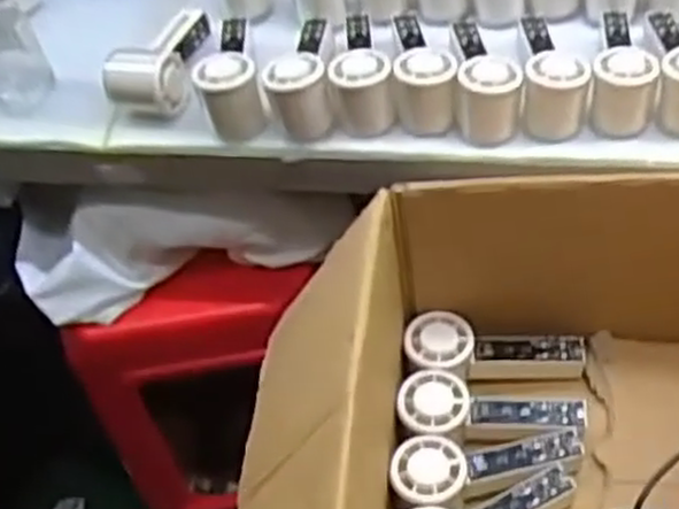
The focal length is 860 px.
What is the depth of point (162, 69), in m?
0.818
